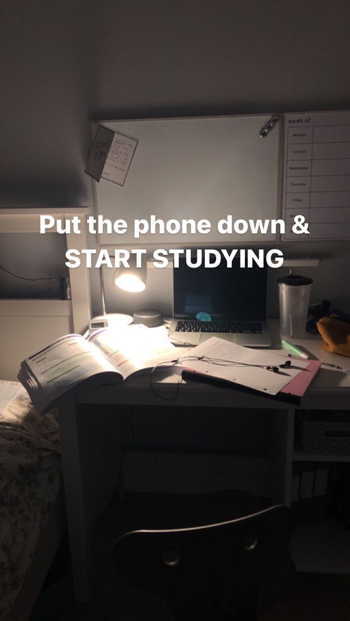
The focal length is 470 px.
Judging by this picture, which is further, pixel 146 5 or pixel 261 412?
pixel 261 412

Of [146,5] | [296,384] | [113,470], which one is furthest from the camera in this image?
[113,470]

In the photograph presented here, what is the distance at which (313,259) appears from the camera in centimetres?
179

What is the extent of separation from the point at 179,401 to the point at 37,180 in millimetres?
1060

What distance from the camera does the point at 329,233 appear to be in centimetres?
177

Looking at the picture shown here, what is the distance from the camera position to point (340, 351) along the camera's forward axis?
1.52 meters

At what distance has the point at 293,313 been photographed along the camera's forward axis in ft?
5.48

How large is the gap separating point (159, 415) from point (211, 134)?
1.15 metres

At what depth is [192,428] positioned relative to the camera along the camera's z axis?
6.61 feet

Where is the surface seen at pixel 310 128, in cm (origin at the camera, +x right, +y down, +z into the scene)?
(49, -65, 168)

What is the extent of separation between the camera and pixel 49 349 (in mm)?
1478

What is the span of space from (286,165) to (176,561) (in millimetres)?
1381

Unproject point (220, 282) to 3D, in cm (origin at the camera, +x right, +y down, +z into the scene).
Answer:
(17, -11, 179)

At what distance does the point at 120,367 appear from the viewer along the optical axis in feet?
4.59

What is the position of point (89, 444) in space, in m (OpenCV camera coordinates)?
(-0.28, 0.45, 1.56)

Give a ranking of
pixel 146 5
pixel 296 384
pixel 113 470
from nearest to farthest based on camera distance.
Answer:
pixel 296 384
pixel 146 5
pixel 113 470

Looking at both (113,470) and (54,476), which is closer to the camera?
(54,476)

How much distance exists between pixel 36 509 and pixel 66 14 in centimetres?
163

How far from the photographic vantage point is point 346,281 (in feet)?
6.01

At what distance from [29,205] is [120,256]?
16.9 inches

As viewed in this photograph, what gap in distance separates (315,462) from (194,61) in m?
1.50

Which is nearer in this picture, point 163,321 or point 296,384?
point 296,384

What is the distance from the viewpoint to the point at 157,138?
174cm
